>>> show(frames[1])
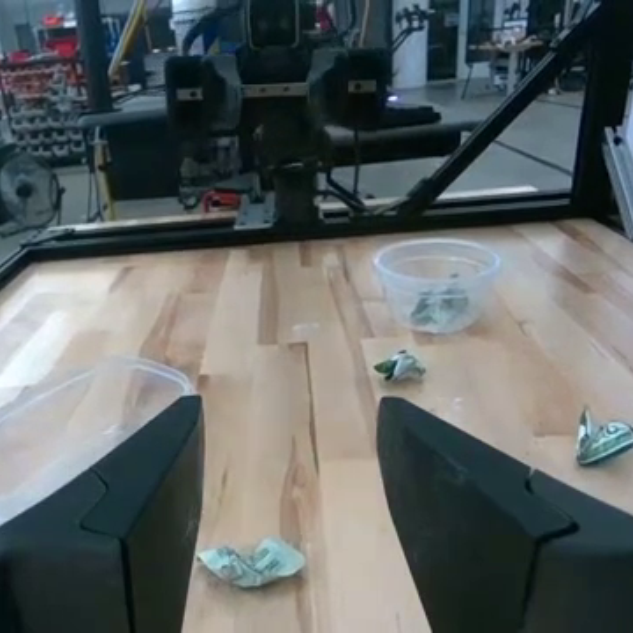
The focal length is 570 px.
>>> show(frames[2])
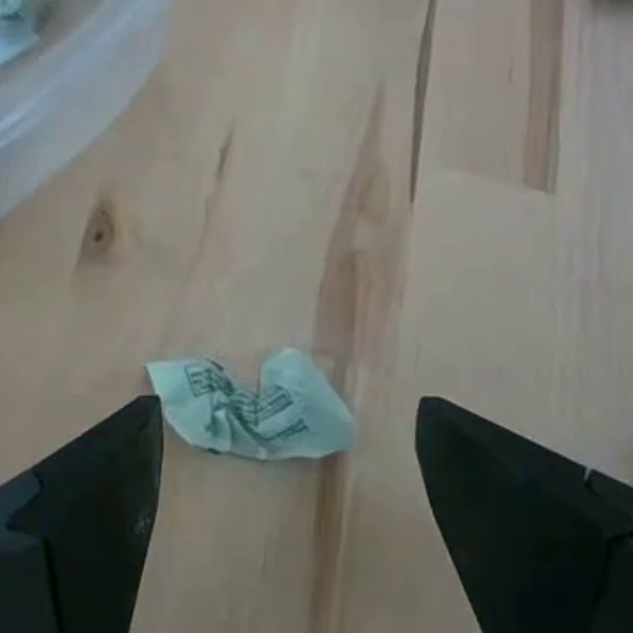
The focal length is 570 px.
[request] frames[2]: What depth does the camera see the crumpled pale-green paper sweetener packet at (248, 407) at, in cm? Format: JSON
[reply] {"estimate_cm": 14.9}
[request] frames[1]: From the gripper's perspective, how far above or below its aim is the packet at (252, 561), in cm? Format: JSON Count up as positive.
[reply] {"up_cm": -14.8}
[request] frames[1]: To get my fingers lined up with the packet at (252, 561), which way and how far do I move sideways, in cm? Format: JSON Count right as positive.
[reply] {"right_cm": -0.5}
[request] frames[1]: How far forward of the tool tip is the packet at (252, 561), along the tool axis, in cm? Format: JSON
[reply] {"estimate_cm": 12.3}
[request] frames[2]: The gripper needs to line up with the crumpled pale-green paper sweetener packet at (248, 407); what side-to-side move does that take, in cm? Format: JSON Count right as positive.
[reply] {"right_cm": -0.8}
